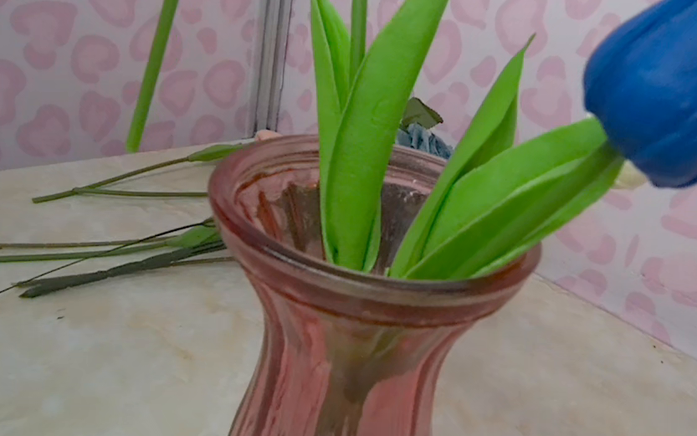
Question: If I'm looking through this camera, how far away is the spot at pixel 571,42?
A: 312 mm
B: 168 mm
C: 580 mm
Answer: C: 580 mm

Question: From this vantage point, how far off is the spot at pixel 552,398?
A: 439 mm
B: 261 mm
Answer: A: 439 mm

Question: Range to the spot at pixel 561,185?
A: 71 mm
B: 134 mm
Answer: B: 134 mm

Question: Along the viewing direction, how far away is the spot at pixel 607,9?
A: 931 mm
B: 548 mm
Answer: B: 548 mm

